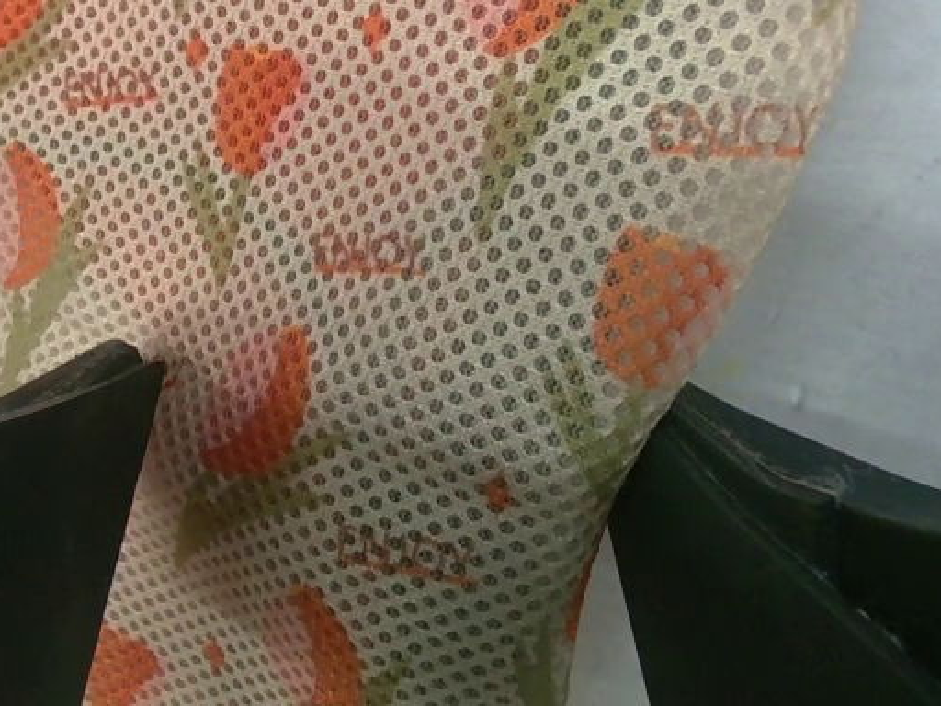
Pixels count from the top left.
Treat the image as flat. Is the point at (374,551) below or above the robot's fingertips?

Below.

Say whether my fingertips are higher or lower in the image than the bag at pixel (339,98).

Lower.

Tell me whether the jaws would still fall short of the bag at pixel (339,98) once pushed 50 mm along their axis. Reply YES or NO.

NO.

